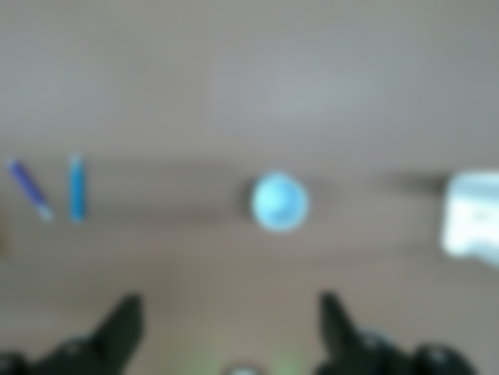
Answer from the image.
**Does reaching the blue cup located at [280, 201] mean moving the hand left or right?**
Right.

